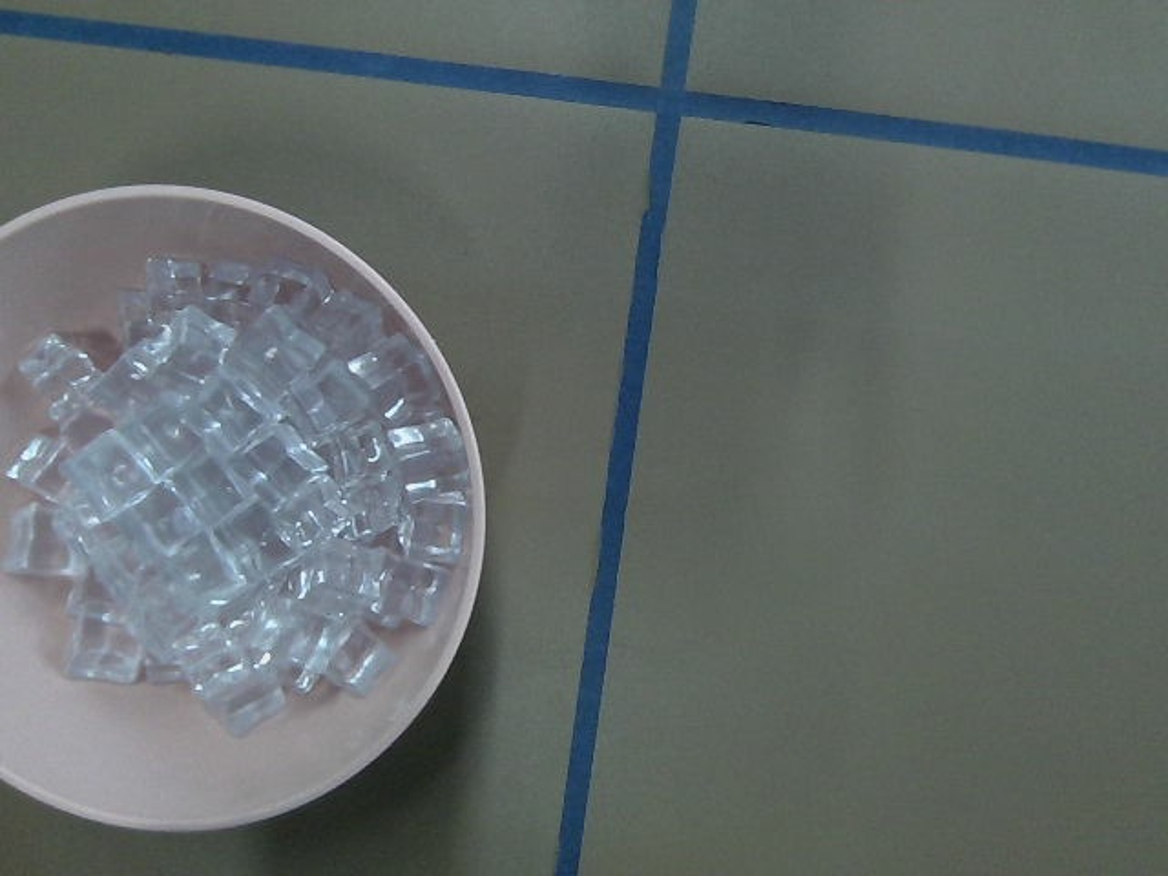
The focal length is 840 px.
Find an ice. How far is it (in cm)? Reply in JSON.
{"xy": [39, 552], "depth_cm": 31.4}
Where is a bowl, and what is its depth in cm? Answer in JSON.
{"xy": [132, 756], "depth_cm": 29.9}
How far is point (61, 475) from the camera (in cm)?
31.3
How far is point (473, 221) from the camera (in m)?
0.351
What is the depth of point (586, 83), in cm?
34.7
